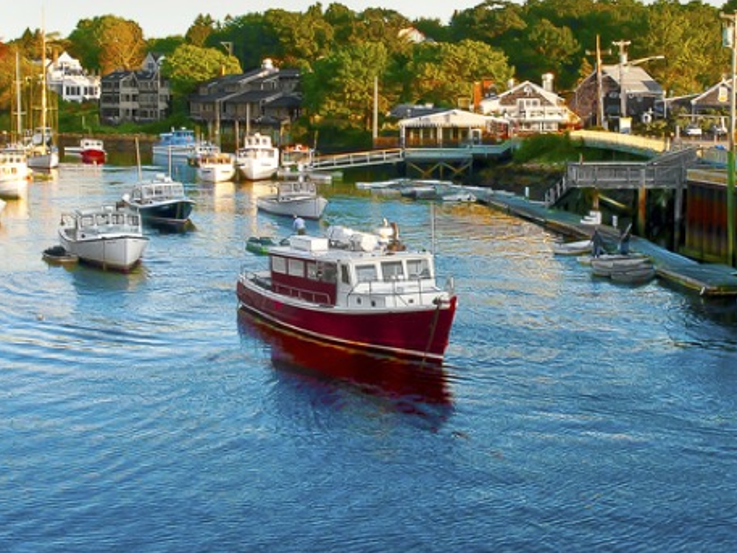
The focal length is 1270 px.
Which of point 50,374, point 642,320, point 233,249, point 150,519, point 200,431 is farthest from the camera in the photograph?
point 233,249

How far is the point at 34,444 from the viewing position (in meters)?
31.8

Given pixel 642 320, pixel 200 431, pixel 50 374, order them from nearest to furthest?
pixel 200 431
pixel 50 374
pixel 642 320

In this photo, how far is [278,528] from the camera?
26164 millimetres

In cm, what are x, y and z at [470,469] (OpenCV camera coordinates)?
(238, 450, 2998)

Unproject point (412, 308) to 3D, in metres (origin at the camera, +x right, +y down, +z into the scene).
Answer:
(1.37, 1.00, 39.89)

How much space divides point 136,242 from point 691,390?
30.8 metres

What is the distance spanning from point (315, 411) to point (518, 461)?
7.06 m

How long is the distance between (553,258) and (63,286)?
23.5m

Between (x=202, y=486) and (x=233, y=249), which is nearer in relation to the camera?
(x=202, y=486)

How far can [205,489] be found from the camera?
2845 cm

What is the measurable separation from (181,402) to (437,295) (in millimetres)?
9038

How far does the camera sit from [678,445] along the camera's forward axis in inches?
1237

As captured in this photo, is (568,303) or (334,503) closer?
(334,503)

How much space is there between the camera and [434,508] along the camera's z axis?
27383mm

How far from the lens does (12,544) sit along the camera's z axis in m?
25.3

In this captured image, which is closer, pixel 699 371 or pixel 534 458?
pixel 534 458

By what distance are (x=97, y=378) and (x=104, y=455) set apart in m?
8.14

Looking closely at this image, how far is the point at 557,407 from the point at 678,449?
4692mm

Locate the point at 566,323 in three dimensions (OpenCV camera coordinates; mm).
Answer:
(7257, 1695, 46563)

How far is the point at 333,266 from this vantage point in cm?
4160

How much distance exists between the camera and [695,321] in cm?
4669

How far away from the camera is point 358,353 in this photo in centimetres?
4176
